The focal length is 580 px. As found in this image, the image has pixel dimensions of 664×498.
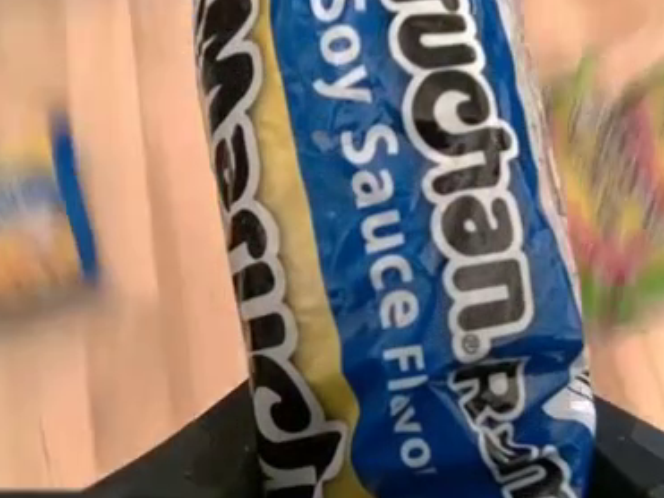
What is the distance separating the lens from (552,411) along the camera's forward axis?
0.198ft

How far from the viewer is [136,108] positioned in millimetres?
413

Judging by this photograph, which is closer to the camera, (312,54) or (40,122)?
(312,54)

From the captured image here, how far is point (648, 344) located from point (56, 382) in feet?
1.218

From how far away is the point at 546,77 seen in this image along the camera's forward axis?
1.454 feet

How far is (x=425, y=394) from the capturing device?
5.9cm

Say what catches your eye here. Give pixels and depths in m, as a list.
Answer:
- blue soy sauce Maruchan packet (398,283): 0.060 m

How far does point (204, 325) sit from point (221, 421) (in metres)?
0.293

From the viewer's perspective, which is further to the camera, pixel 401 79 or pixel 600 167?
pixel 600 167

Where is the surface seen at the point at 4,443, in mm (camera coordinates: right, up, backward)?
(-184, -110, -327)

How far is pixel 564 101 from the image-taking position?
1.126 feet

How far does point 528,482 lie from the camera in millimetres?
59

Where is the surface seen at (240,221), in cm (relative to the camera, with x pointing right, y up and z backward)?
(-1.0, 0.3, -6.5)

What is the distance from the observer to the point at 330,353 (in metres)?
0.061

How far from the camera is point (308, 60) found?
0.206 ft

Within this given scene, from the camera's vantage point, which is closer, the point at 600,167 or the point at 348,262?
the point at 348,262
